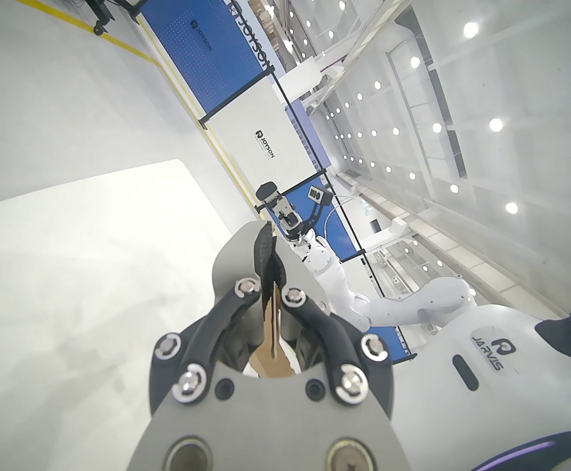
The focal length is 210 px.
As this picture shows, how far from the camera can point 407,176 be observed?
5.856m

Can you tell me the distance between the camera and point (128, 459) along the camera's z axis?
0.237m

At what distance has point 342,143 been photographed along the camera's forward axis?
273.39 inches

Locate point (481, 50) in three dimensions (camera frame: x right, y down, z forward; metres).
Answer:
(3.128, -2.835, 2.781)

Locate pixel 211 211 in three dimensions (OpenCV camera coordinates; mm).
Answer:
(-212, -96, 739)

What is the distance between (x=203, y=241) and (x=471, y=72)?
4.994m

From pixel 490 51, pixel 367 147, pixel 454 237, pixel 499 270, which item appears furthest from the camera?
pixel 367 147

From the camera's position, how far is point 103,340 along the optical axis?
0.282 meters

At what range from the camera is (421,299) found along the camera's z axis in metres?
0.581

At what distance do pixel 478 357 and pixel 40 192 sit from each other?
2.454ft

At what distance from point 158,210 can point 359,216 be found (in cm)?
602.9

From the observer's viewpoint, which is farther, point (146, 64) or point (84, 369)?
point (146, 64)

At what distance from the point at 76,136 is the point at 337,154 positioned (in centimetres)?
722.6

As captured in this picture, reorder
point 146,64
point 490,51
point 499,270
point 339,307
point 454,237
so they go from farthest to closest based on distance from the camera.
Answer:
point 454,237 > point 499,270 > point 490,51 > point 146,64 > point 339,307

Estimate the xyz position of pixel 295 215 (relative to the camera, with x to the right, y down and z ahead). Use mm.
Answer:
(55, -58, 510)

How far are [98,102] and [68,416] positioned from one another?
71.31 inches

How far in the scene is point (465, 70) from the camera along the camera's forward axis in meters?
3.149

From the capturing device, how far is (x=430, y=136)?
14.870 feet

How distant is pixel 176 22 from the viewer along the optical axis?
7.912 feet

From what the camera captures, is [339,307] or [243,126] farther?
[243,126]

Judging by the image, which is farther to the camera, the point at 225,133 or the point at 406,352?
the point at 406,352

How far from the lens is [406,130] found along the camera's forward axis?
199.24 inches

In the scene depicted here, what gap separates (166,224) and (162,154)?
1546 millimetres
